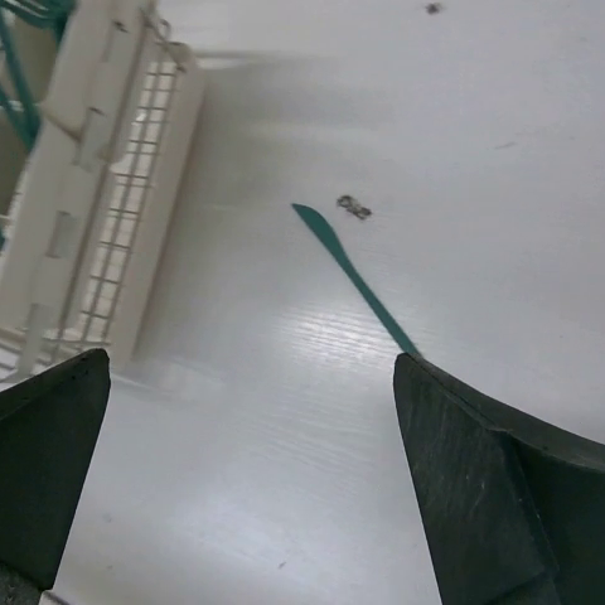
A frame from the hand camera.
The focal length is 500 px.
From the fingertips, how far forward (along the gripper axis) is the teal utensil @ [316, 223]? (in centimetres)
21.8
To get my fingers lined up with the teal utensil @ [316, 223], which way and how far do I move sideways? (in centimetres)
right: 4.3
